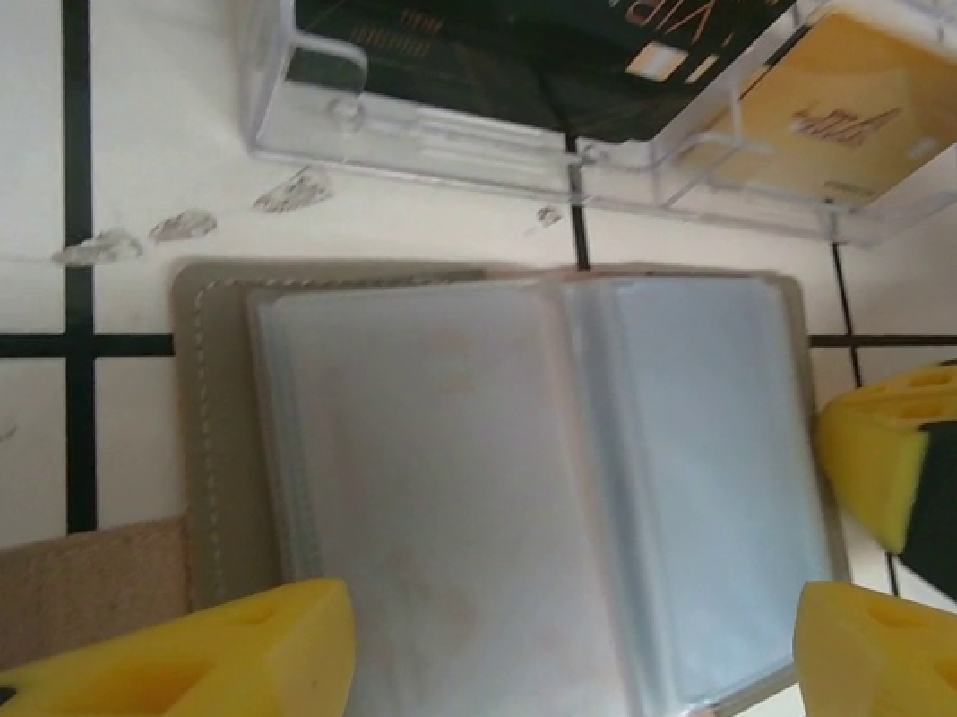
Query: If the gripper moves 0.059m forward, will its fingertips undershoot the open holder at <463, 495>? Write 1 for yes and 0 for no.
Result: 0
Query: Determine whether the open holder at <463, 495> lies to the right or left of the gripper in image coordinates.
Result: Left
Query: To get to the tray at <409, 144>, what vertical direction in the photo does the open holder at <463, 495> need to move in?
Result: Up
